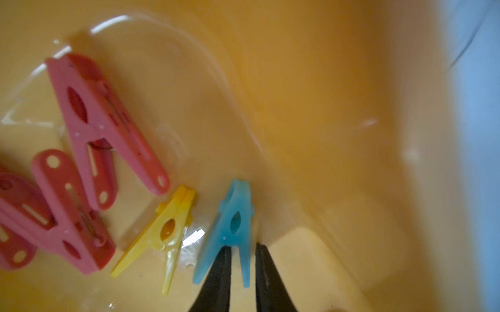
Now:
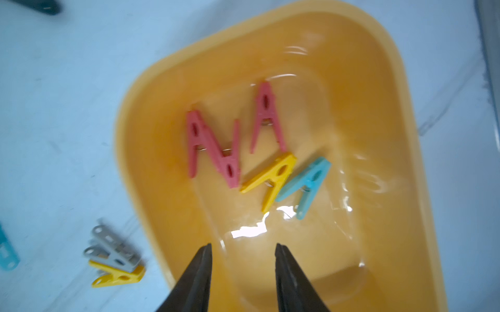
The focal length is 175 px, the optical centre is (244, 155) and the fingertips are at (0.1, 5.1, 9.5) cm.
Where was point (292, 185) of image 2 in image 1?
[202, 252]
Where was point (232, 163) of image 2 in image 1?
[68, 238]
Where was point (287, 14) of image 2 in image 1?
out of view
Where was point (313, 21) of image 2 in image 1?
out of view
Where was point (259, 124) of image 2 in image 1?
[87, 153]
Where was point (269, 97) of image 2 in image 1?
[79, 92]
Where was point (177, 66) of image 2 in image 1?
out of view
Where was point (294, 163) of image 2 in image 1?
[189, 210]
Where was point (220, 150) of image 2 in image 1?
[36, 218]
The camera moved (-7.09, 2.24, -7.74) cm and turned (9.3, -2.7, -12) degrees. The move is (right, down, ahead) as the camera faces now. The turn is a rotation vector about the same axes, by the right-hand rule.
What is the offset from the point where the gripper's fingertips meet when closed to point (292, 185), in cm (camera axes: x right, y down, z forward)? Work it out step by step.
Same point in image 1: (202, 252)
Lens distortion: small
With the camera's turn undone = (202, 252) rotated by (-9.3, 2.7, 12) degrees = (182, 280)
Disparity in x = 182 - 292 = -110 px
Pixels from centre = 182 - 244 = -62 px
Depth = (focal length × move right - pixels from centre × move ahead) / disparity = (175 × (-7.09) - (-62) × (-7.74)) / (-110) = (-1240.75 - 479.88) / (-110) = -1720.63 / (-110) = 15.6 cm
Right of the camera ≈ 4.3 cm
Down from the camera ≈ 2.5 cm
From the fingertips = (right, down, depth) - fingertips = (4.3, 2.5, 15.6) - (0.1, 5.1, 9.5) = (4.2, -2.6, 6.1) cm
Between the fingers? no
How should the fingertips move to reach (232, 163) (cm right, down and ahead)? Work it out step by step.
Same point in image 1: (68, 238)
Lens distortion: small
With the camera's turn undone = (68, 238) rotated by (-9.3, 2.7, 12) degrees = (55, 230)
Disparity in x = 55 - 232 = -177 px
Pixels from centre = 55 - 244 = -189 px
Depth = (focal length × move right - pixels from centre × move ahead) / disparity = (175 × (-7.09) - (-189) × (-7.74)) / (-177) = (-1240.75 - 1462.86) / (-177) = -2703.61 / (-177) = 15.3 cm
Right of the camera = (x - centre x) × depth / focal length = (232 - 244) × 15.3 / 175 = -1.0 cm
Down from the camera = (y - centre y) × depth / focal length = (163 - 155) × 15.3 / 175 = 0.7 cm
From the fingertips = (right, down, depth) - fingertips = (-1.0, 0.7, 15.3) - (0.1, 5.1, 9.5) = (-1.1, -4.4, 5.8) cm
Between the fingers? no
